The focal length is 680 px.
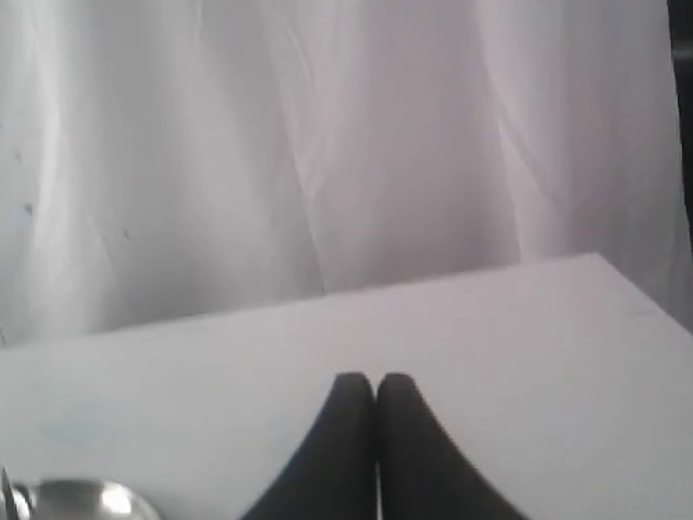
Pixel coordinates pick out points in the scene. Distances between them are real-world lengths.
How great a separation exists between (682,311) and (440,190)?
0.34m

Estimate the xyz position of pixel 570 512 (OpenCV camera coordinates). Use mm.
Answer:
(132, 148, 407)

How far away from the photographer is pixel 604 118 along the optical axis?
759 millimetres

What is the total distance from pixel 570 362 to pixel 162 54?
1.669ft

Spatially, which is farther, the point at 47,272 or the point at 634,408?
the point at 47,272

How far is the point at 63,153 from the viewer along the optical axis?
0.76m

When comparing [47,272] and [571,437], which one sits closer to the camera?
[571,437]

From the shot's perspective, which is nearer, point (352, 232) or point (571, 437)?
point (571, 437)

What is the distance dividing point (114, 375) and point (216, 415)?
154mm

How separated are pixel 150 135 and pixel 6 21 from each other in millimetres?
175

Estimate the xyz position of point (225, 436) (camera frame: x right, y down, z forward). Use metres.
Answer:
(-0.094, 0.136, 0.539)

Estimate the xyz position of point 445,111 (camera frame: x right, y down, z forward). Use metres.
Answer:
(0.111, -0.166, 0.756)

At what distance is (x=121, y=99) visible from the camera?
73.9 centimetres

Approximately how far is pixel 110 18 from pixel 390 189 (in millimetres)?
345

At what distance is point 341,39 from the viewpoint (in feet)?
2.38

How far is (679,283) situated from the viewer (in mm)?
825

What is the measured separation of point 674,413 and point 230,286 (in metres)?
0.50

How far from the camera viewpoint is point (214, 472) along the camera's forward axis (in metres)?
0.50

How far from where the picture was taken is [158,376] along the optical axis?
2.135 feet

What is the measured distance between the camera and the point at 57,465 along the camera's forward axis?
1.760 ft

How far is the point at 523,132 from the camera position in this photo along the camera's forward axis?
76.4 cm
